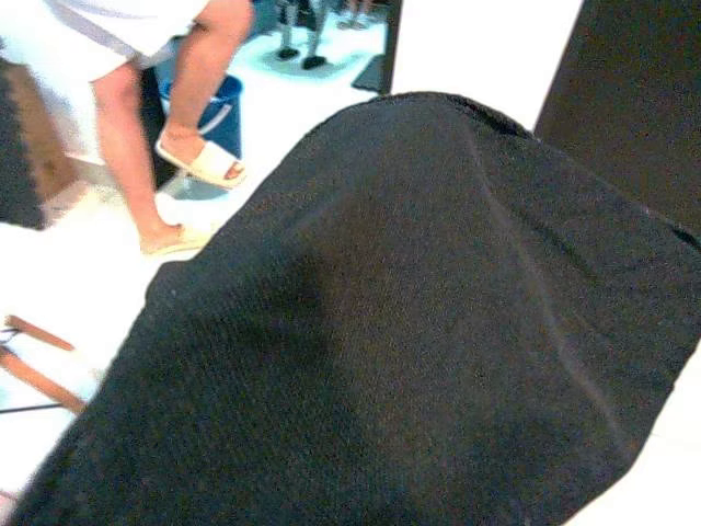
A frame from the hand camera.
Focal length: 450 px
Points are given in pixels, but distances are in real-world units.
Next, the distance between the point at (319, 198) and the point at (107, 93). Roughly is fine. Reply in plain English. The real-world distance between the point at (319, 198) and the point at (107, 93) is approximately 115 centimetres.
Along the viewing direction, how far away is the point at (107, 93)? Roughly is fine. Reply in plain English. From the viewpoint of this photo, the point at (107, 93) is 102 centimetres away.
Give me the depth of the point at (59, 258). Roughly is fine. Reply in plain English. The range from the camera to the point at (59, 258) is 121 centimetres.
